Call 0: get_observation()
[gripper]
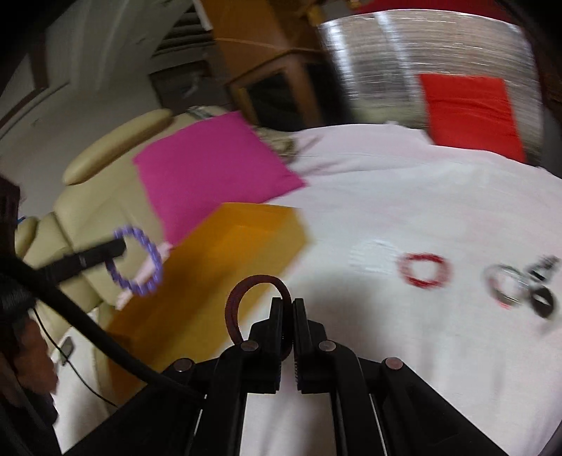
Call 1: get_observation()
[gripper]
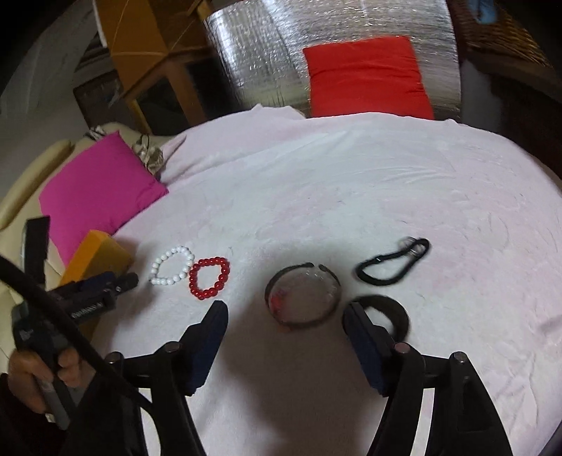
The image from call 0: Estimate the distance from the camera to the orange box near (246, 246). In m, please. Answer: 0.383 m
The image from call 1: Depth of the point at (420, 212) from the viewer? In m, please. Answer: 0.194 m
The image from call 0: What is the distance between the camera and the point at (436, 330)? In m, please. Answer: 0.164 m
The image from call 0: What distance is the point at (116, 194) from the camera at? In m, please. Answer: 0.525 m
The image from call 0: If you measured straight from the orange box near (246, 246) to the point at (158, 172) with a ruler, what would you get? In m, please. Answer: 0.343 m
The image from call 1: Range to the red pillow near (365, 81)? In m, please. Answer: 0.492 m
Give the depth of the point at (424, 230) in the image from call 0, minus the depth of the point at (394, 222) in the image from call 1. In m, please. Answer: 0.073 m
